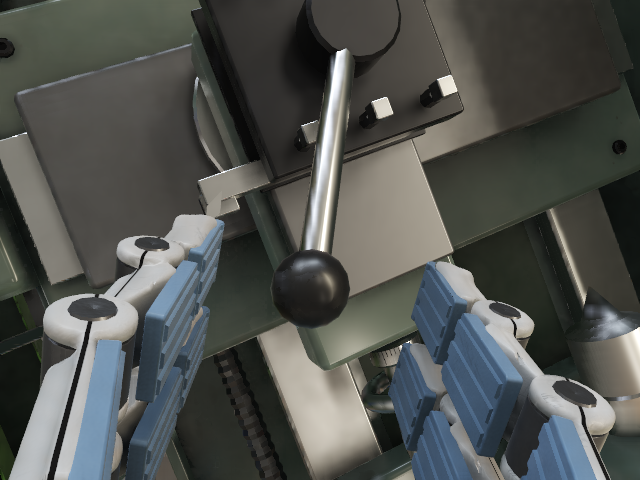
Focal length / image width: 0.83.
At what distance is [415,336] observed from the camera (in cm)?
35.2

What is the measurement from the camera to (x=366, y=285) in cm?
31.7

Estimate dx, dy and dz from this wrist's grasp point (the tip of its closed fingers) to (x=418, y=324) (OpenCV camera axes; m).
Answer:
(0.031, -0.003, 0.009)

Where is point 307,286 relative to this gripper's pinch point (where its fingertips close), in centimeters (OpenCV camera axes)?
(-0.2, -1.3, 2.7)

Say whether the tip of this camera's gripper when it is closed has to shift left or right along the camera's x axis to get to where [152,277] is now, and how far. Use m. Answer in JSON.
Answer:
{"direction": "left", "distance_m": 0.032}

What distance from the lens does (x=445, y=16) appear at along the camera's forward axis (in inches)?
16.66

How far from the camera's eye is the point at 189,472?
78.7 cm

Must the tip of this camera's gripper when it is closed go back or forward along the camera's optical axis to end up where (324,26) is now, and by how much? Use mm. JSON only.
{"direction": "forward", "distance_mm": 83}

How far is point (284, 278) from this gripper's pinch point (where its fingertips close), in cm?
3.6

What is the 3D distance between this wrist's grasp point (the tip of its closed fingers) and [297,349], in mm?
340

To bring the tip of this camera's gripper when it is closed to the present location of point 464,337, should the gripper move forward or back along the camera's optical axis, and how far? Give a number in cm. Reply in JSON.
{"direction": "back", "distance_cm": 2.4}

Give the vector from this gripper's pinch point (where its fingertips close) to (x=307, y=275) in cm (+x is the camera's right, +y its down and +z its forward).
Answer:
(-0.2, -1.6, 2.8)

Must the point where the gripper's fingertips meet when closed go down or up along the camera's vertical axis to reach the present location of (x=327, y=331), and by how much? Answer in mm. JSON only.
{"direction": "down", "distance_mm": 28}

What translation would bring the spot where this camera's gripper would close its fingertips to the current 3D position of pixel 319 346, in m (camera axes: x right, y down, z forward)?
(0.002, 0.037, 0.182)

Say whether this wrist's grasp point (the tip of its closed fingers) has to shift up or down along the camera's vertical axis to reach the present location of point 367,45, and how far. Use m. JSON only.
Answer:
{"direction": "up", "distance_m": 0.113}

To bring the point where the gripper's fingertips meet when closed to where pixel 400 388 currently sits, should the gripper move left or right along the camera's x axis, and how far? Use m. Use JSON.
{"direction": "right", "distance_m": 0.026}

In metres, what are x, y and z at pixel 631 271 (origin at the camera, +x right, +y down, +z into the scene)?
(0.436, 0.044, 0.747)

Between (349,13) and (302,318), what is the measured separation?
137 millimetres
